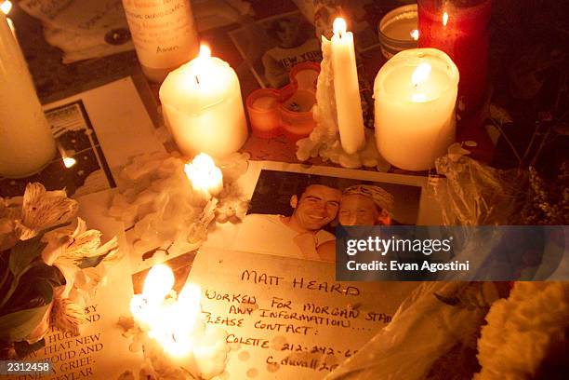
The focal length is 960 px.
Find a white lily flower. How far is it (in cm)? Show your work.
Position in the image: (73, 250)
Endpoints: (46, 263), (115, 237)
Span in the image = sqrt((115 - 46)^2 + (263 - 237)^2) = 74 px
Real span ≈ 5.8 cm
Depth = focal length * real span / span in the image = 960 * 5.8 / 74 = 75.2 cm
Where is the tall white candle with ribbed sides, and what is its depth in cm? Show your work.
Position in the image: (347, 88)
Endpoints: (339, 18), (353, 152)
Span in the image = sqrt((353 - 339)^2 + (152 - 18)^2) = 135 px
Real span ≈ 11.0 cm
Depth = focal length * real span / span in the image = 960 * 11.0 / 135 = 78.2 cm
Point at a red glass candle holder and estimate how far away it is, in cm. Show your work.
Position in the image: (285, 105)
Endpoints: (256, 135), (319, 65)
Span in the image = sqrt((319 - 256)^2 + (135 - 65)^2) = 94 px
Real span ≈ 8.4 cm
Depth = focal length * real span / span in the image = 960 * 8.4 / 94 = 85.8 cm
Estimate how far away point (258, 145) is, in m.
0.857
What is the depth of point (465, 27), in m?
0.785
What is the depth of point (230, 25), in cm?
96.7
